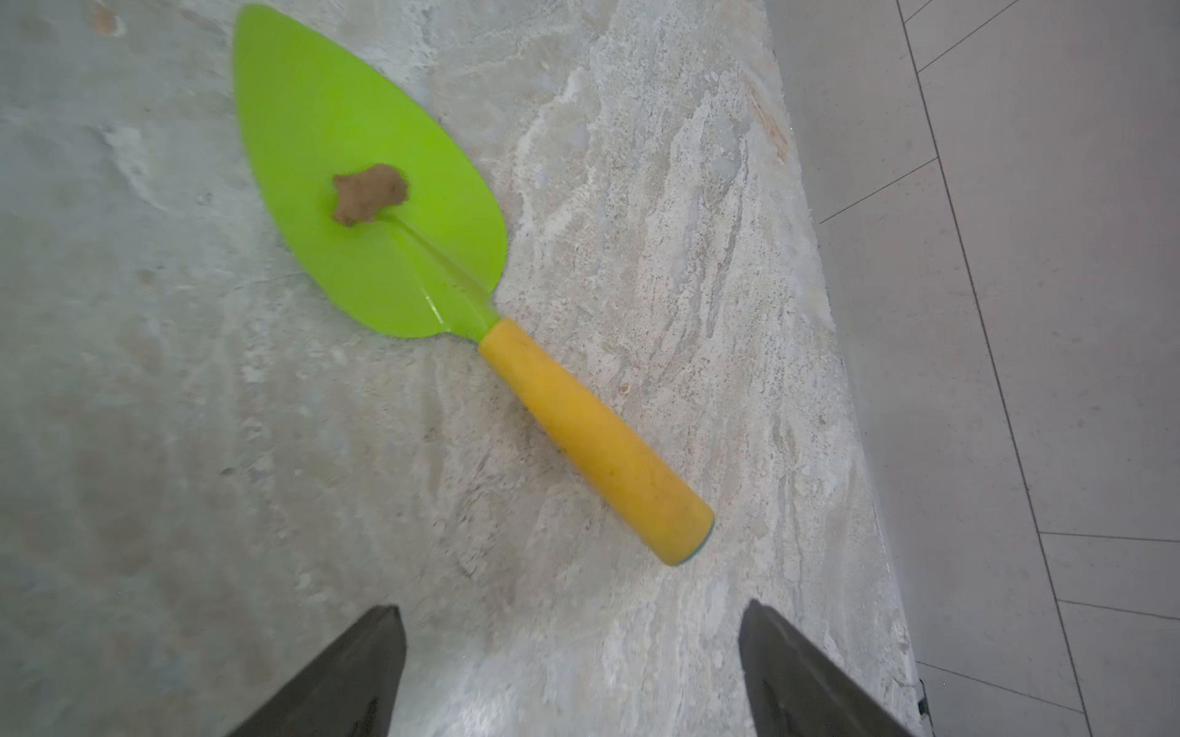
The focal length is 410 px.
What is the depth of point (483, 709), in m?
0.13
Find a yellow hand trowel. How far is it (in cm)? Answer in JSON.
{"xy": [407, 269], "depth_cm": 13.9}
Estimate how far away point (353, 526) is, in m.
0.12
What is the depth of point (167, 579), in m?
0.10
